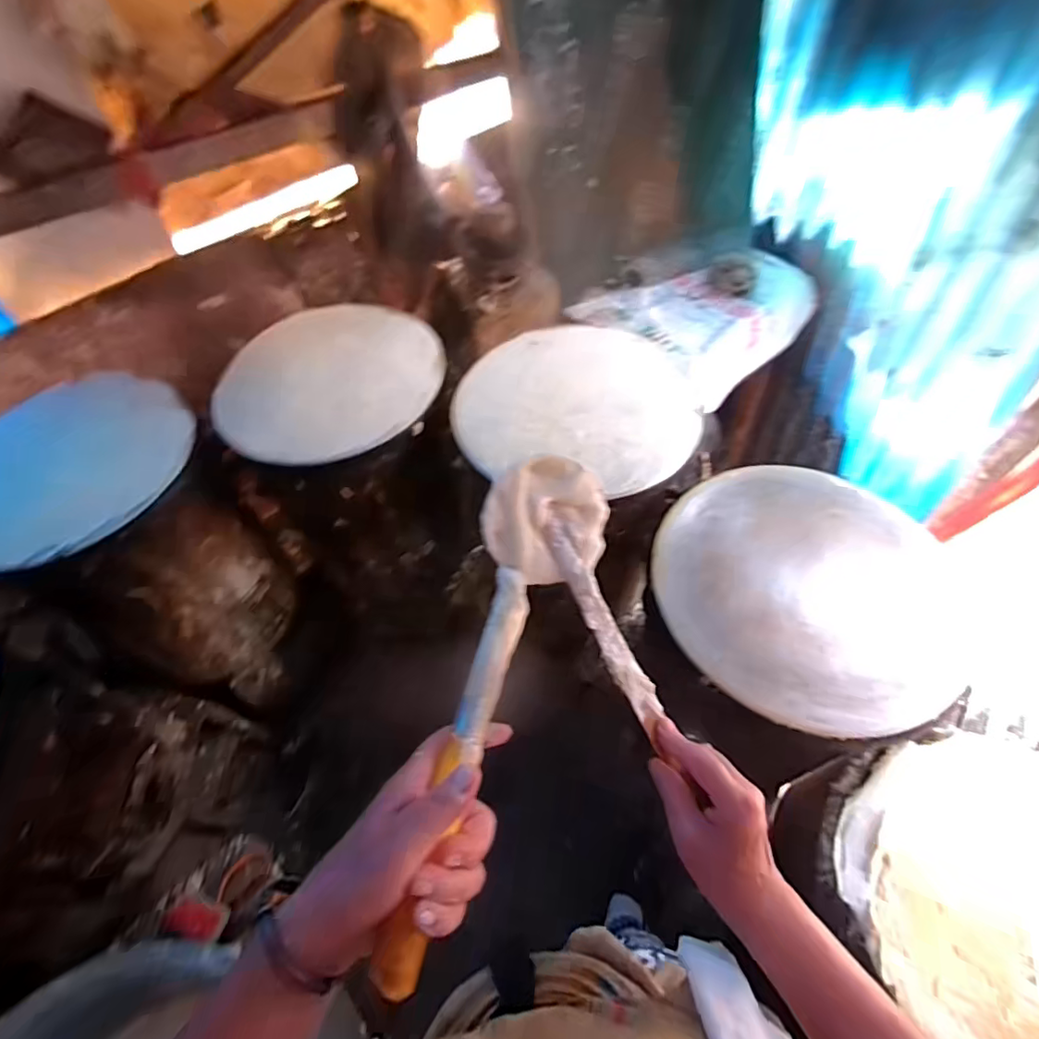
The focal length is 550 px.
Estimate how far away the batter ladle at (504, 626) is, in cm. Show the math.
Endpoints: (547, 457), (412, 991)
Real span ≈ 36.4 cm
Apparent span = √((547 − 412)² + (991 − 457)²) = 551 px
Depth = focal length × real span ÷ apparent span = 550 × 36.4 ÷ 551 = 36.3 cm
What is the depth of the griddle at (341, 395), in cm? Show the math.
Endpoints: (209, 407), (446, 367)
Real span ≈ 39.2 cm
Apparent span = √((446 − 209)² + (407 − 367)²) = 240 px
Depth = focal length × real span ÷ apparent span = 550 × 39.2 ÷ 240 = 89.8 cm
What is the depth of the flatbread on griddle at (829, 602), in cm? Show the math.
Endpoints: (653, 598), (965, 598)
Real span ≈ 40.5 cm
Apparent span = 965 − 653 = 312 px
Depth = focal length × real span ÷ apparent span = 550 × 40.5 ÷ 312 = 71.4 cm
